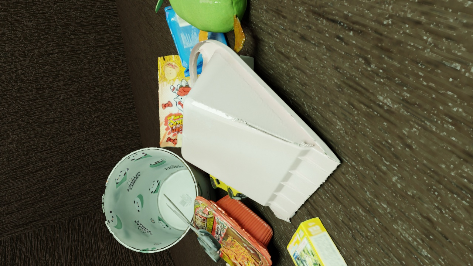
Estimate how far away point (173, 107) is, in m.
0.737
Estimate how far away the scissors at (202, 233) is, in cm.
68.1
